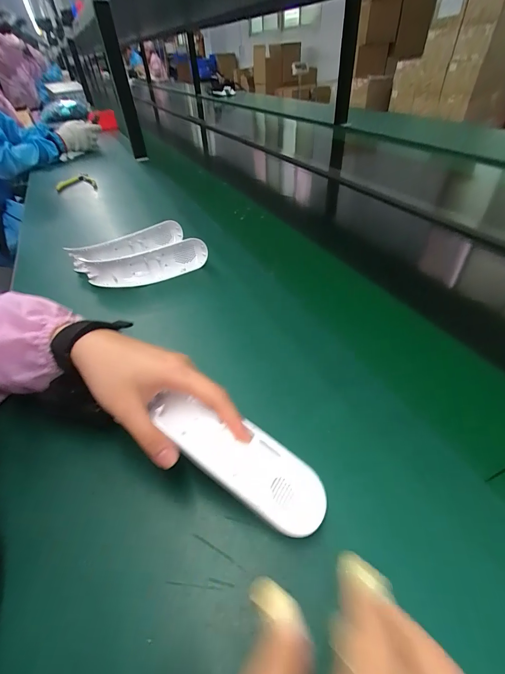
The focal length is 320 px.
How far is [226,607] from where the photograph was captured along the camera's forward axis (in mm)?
214

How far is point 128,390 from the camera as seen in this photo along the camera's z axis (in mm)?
253

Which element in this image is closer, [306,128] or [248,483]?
[248,483]

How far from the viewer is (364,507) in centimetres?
29.2

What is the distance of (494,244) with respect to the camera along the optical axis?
57.4 centimetres

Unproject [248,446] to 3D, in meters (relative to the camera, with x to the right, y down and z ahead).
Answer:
(-0.003, 0.092, 0.268)

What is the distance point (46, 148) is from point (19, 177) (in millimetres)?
163

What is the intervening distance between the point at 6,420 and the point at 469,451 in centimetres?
46.1

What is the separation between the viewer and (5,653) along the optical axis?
0.198 metres

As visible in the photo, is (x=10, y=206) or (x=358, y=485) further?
(x=10, y=206)

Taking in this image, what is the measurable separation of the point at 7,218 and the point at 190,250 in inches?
45.62

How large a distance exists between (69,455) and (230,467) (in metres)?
0.165

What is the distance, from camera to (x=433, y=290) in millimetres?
1035

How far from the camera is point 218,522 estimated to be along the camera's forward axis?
25.2 centimetres

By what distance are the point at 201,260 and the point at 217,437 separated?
14.14 inches

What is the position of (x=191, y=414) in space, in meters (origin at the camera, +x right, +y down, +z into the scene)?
(-0.054, 0.069, 0.282)

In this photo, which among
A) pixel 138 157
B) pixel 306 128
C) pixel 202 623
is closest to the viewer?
pixel 202 623

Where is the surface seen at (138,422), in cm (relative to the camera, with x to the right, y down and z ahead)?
(-8.9, 6.7, 24.9)

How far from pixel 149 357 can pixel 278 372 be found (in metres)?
0.218

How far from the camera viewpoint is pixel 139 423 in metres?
0.248

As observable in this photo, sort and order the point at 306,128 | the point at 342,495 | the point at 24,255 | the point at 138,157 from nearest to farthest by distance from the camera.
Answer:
the point at 342,495
the point at 24,255
the point at 138,157
the point at 306,128

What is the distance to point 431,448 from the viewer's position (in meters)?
0.304

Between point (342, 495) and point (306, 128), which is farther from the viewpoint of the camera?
point (306, 128)
